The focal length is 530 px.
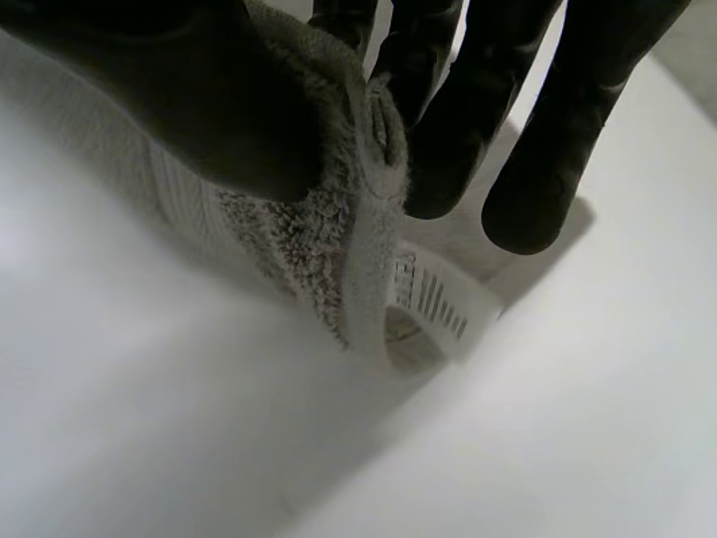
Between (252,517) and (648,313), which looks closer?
(252,517)

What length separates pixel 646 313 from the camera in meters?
0.418

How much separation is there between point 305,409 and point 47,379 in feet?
0.403

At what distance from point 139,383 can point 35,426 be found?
46 mm

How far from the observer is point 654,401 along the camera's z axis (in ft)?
1.258

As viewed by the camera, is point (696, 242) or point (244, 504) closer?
point (244, 504)

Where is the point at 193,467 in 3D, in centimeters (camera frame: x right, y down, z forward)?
(-7.8, 9.4, 25.3)

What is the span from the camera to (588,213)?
42.1 cm

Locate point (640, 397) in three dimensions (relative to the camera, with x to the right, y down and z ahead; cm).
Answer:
(20.1, 9.1, 38.0)

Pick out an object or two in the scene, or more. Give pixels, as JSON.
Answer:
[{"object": "white label", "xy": [438, 295]}]

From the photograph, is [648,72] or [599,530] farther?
[648,72]

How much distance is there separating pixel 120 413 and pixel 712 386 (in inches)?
16.42

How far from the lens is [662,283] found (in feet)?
1.445

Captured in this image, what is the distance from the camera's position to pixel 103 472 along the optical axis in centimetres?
24.0

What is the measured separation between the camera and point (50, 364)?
24.6 cm

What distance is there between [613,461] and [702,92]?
0.483 m

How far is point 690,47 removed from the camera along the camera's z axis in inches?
23.77

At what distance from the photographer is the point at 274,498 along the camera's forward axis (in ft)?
0.857
